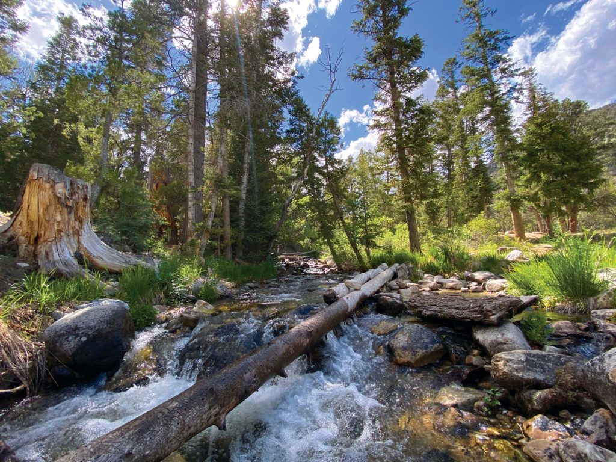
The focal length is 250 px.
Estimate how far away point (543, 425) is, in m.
2.055
